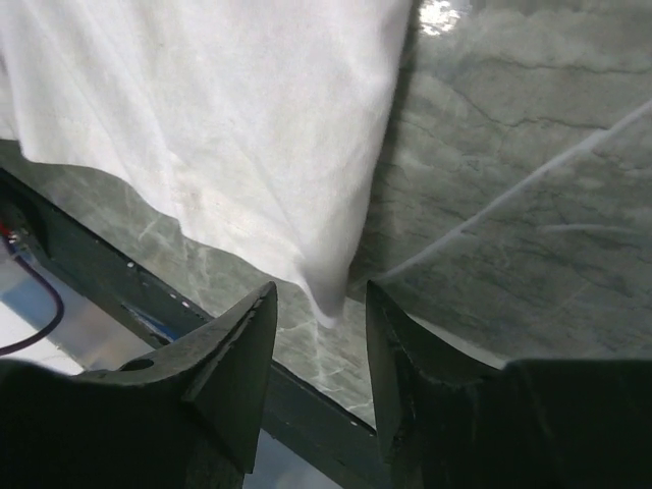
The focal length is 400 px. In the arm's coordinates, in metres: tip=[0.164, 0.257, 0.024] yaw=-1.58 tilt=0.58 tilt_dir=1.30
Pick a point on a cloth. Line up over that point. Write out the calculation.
Cloth: pixel (240, 111)
Going straight down, the gripper lands at: (322, 289)
Gap right in the image ≈ -0.030 m
Gap up in the image ≈ 0.062 m
Image right, in the arm's axes = (cos(yaw), sin(yaw)) = (cos(-1.58), sin(-1.58)) = (-0.009, -1.000)
Image up, in the arm's axes = (-sin(yaw), cos(yaw)) = (1.000, -0.009)
Move = gap right * image right + gap up * image up = -0.030 * (-0.009, -1.000) + 0.062 * (1.000, -0.009) = (0.062, 0.029) m
Goal = tip + move = (0.164, 0.257) + (0.062, 0.029) = (0.226, 0.286) m
Length of the move = sqrt(0.062^2 + 0.029^2) = 0.068 m
Lined up before the move (within 0.02 m)? 0.068 >= 0.02, so no
